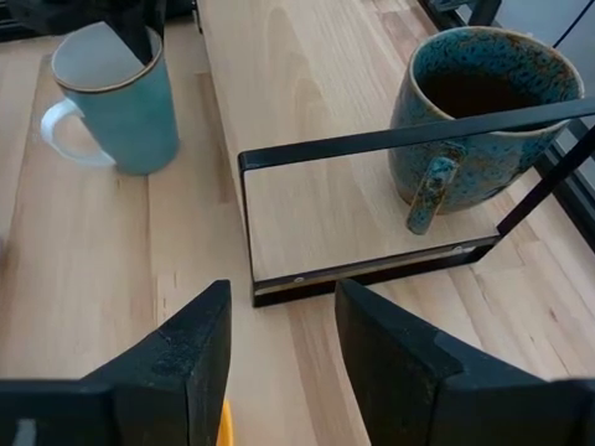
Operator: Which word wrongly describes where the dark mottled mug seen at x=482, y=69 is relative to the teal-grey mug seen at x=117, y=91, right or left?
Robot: left
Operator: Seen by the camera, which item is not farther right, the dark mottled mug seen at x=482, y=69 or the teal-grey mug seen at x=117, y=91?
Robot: the teal-grey mug
